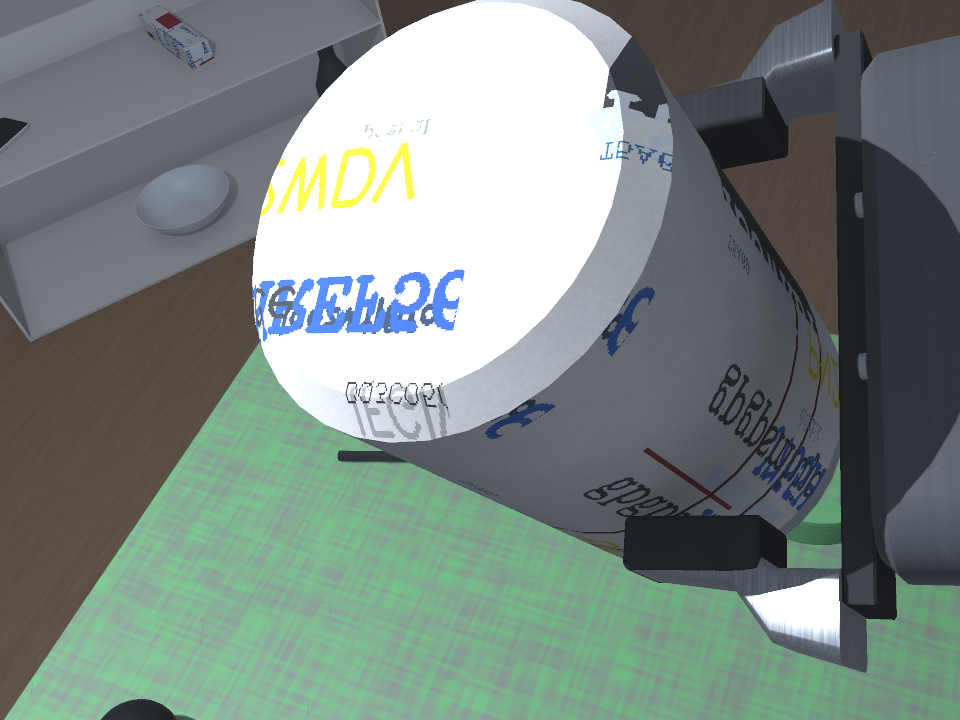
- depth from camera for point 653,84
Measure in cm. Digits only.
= 16.9
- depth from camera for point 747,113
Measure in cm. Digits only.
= 22.7
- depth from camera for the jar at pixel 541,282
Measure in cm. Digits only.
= 16.1
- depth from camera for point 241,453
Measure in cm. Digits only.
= 70.5
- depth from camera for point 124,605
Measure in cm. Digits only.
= 64.1
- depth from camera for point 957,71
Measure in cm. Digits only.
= 19.9
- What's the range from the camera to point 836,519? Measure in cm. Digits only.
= 57.8
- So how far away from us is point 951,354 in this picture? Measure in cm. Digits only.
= 18.2
